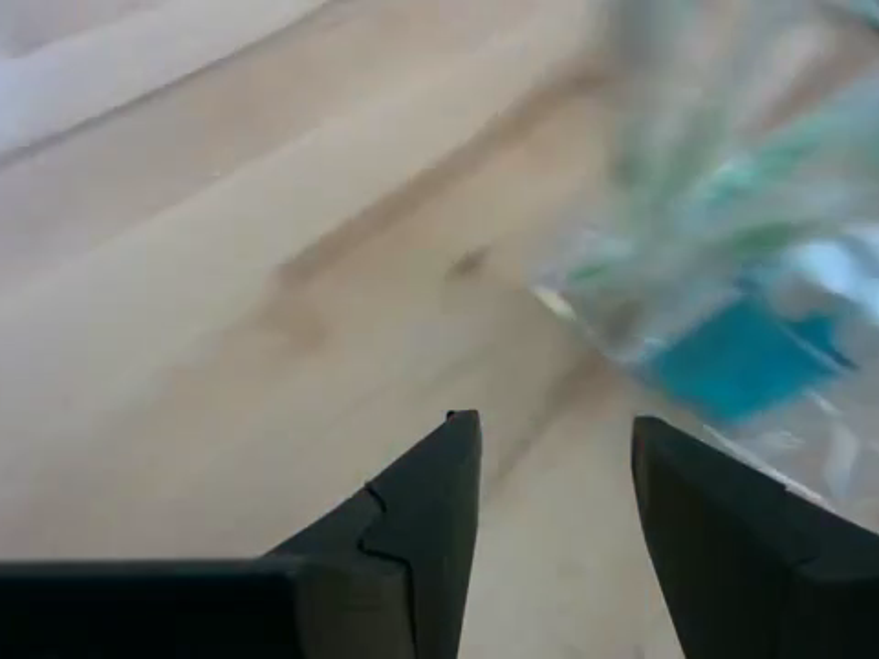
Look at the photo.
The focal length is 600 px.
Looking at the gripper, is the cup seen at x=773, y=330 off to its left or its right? right
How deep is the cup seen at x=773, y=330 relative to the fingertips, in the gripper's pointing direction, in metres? 0.110 metres
